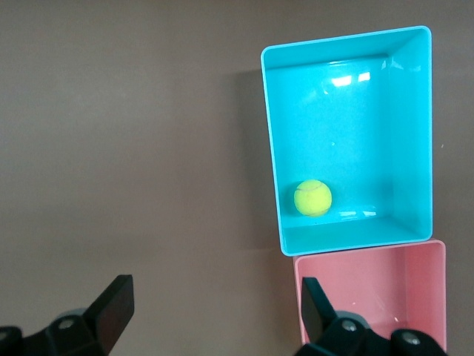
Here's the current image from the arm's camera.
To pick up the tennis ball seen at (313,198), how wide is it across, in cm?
6.4 cm
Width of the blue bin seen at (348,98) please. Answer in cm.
25.3 cm
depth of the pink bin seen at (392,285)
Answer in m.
0.565 m
